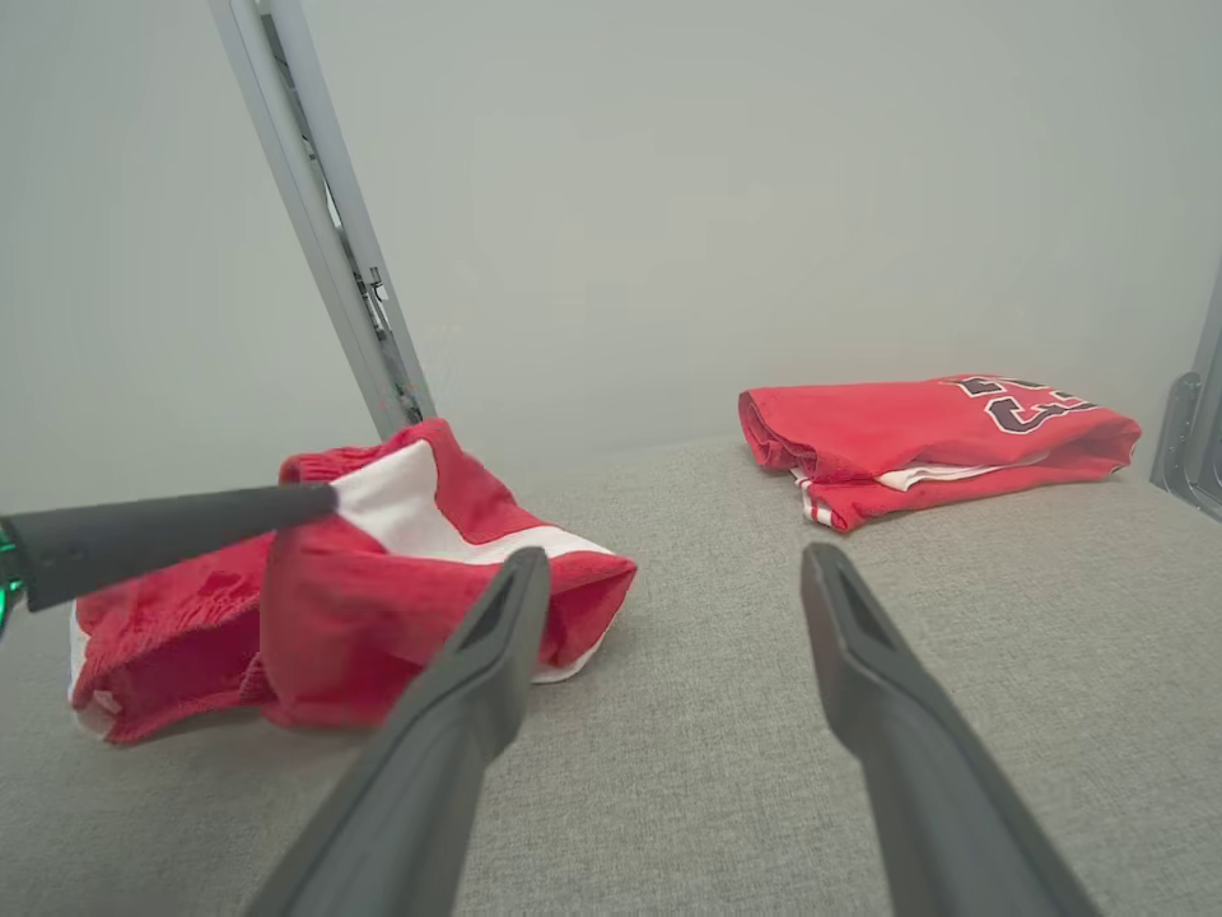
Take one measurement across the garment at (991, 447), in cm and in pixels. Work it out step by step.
Physical size ≈ 22.1 cm
Endpoints: (757, 462), (1137, 438)
Size in pixels = √((1137 − 757)² + (462 − 438)²) = 381 px
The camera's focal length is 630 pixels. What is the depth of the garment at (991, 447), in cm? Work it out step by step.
Depth = focal length × physical size ÷ size in pixels = 630 × 22.1 ÷ 381 = 36.5 cm
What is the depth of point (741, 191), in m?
0.656
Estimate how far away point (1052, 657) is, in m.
0.244
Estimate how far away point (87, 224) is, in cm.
60.7
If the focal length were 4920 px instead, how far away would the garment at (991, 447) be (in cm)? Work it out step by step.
Depth = focal length × physical size ÷ size in pixels = 4920 × 22.1 ÷ 381 = 285.4 cm
